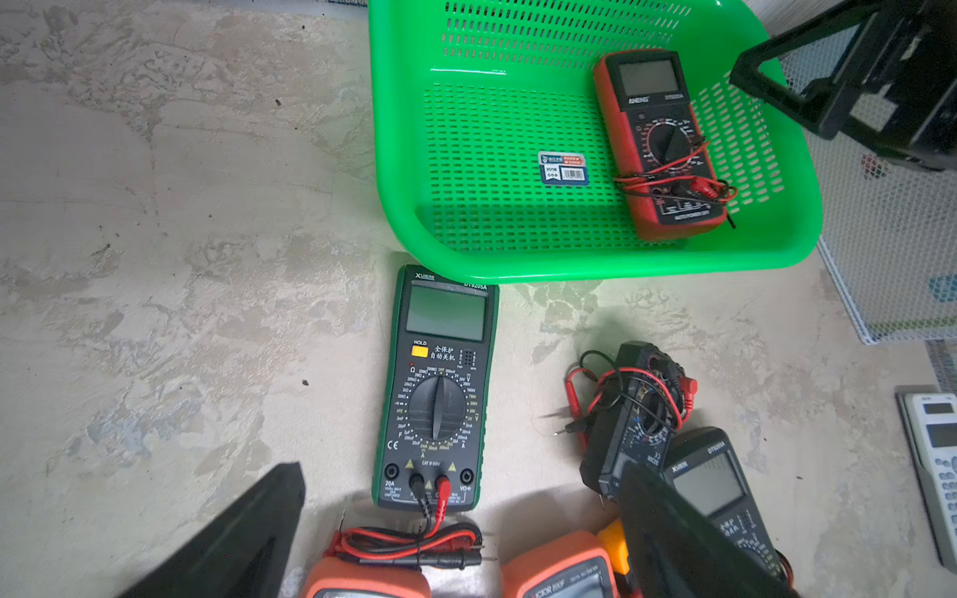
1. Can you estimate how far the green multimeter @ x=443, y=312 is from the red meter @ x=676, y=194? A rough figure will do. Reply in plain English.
In the real scene, the red meter @ x=676, y=194 and the green multimeter @ x=443, y=312 are separated by 24 cm, point to point.
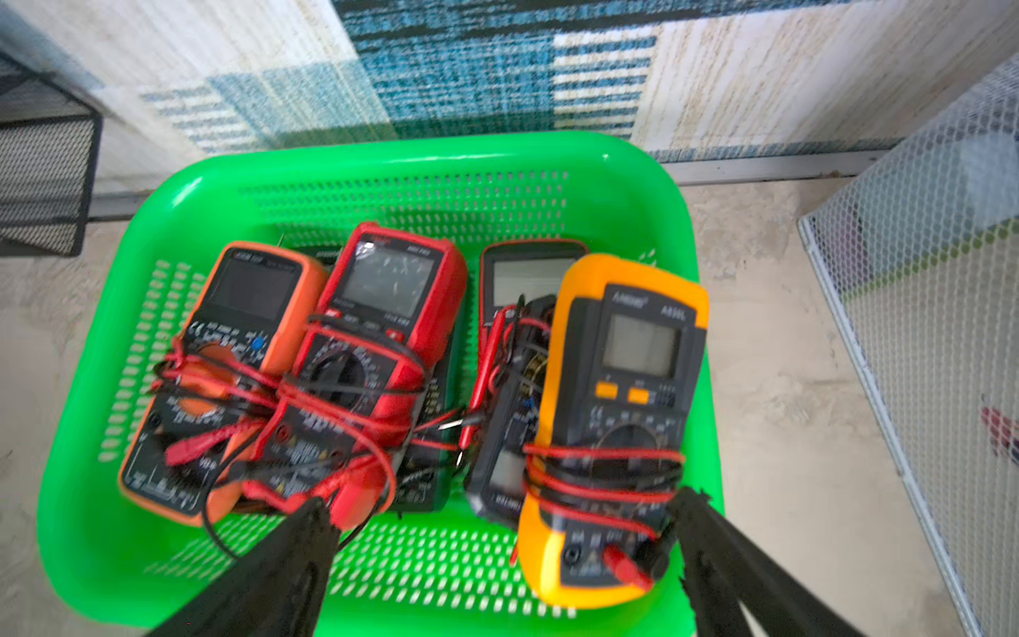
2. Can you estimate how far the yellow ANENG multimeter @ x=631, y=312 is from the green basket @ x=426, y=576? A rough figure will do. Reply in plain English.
In the real scene, the green basket @ x=426, y=576 and the yellow ANENG multimeter @ x=631, y=312 are separated by 18 cm, point to point.
